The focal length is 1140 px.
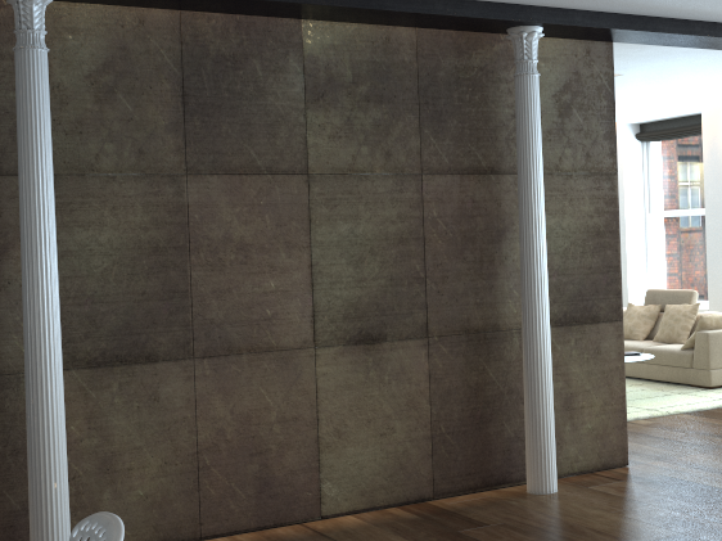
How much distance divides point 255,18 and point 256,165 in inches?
32.6

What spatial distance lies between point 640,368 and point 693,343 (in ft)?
2.68

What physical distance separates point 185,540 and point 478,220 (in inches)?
102

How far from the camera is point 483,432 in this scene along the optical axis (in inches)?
282

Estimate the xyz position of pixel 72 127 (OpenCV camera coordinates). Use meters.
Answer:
(-1.49, -0.74, 6.05)

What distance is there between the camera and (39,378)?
224 inches

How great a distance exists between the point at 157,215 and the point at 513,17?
2.40 m

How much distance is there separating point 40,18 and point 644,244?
33.5 ft

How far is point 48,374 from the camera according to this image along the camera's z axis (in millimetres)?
5700

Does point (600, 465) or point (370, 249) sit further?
point (600, 465)

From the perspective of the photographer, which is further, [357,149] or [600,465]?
[600,465]

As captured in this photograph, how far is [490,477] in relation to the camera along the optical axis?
283 inches

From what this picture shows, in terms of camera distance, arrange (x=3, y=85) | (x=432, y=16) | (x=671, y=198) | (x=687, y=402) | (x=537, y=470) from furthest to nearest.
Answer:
1. (x=671, y=198)
2. (x=687, y=402)
3. (x=537, y=470)
4. (x=432, y=16)
5. (x=3, y=85)

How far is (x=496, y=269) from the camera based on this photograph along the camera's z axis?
7211 millimetres

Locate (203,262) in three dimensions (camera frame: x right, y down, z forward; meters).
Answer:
(-0.86, -0.04, 6.36)

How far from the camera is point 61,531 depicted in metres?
5.74

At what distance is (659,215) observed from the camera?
14.2 meters

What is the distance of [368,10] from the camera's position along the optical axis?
6.38 m

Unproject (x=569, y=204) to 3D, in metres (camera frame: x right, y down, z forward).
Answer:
(1.38, -0.43, 7.47)

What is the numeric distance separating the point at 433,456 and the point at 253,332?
1.41 metres

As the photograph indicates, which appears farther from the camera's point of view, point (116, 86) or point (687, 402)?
point (687, 402)

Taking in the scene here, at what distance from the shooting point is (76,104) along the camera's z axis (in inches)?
238

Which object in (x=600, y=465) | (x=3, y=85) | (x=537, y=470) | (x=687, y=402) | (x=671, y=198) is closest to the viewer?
(x=3, y=85)
